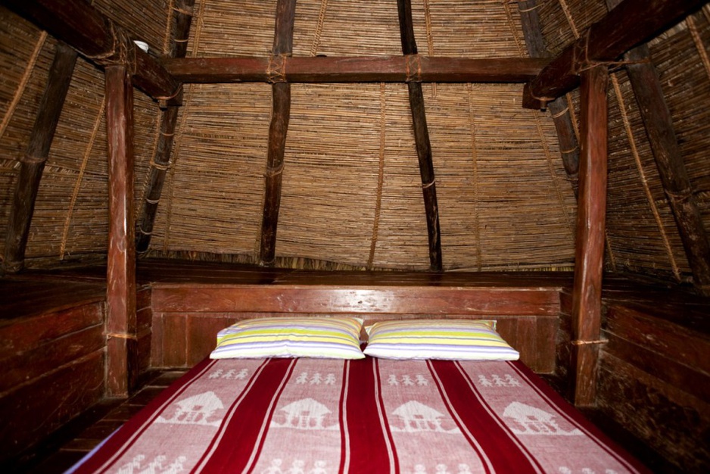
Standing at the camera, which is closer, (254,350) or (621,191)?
(254,350)

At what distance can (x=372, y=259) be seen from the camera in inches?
134

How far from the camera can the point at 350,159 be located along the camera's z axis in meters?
3.09

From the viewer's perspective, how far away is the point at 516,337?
8.15 ft

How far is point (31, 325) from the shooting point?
1.59 metres

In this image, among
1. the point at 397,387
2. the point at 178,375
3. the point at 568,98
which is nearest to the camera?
the point at 397,387

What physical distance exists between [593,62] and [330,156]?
1.80 m

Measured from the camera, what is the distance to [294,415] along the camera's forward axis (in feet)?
4.69

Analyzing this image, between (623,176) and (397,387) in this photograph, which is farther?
(623,176)

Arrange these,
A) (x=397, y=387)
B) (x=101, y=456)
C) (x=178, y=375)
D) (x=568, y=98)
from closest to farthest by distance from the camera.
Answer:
(x=101, y=456) → (x=397, y=387) → (x=178, y=375) → (x=568, y=98)

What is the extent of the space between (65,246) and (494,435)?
308cm

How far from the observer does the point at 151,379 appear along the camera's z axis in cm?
223

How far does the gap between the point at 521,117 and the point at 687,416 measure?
2.10m

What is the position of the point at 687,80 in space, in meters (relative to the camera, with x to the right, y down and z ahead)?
(1.71, -0.80, 2.01)

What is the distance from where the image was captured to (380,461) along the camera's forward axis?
3.81 ft

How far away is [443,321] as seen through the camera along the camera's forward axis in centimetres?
218

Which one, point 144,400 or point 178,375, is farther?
point 178,375

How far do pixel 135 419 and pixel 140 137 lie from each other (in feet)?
7.19

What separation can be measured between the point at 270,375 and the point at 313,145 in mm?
1848

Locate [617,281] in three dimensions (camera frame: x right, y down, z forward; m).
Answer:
(1.87, 0.32, 2.80)

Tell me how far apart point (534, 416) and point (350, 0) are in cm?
261

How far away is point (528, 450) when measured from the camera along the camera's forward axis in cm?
123

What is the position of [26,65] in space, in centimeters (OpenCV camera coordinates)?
(-174, -91, 208)
